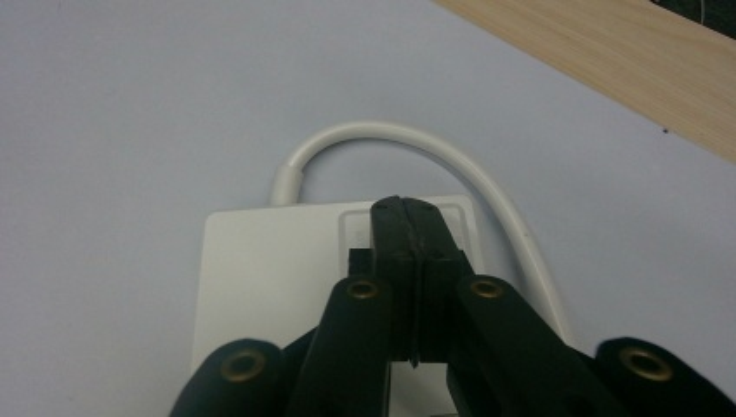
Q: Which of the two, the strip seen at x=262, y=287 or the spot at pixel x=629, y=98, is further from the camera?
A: The spot at pixel x=629, y=98
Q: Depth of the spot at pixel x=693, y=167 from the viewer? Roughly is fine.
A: About 15 centimeters
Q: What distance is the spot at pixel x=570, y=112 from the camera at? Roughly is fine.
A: About 16 centimeters
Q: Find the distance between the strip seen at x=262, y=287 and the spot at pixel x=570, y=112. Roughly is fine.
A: About 14 centimeters
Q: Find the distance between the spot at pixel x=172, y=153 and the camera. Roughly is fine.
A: About 16 centimeters
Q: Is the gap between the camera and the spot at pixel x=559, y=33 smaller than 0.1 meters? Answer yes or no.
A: No
